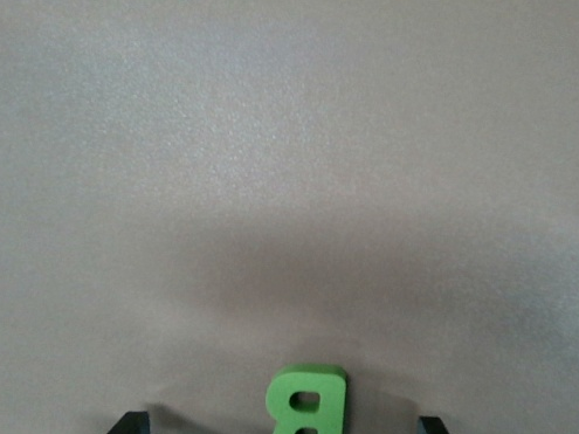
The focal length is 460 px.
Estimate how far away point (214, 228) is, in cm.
14.4
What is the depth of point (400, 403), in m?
0.15
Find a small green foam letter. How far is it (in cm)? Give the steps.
Location: (304, 395)
Edge pixels: (270, 414), (343, 414)
Apparent size = 343 - 270 = 73 px
Real size ≈ 2.3 cm
Distance from the camera = focal length × real size / apparent size = 460 × 2.3 / 73 = 14.5 cm
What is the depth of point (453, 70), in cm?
13.6
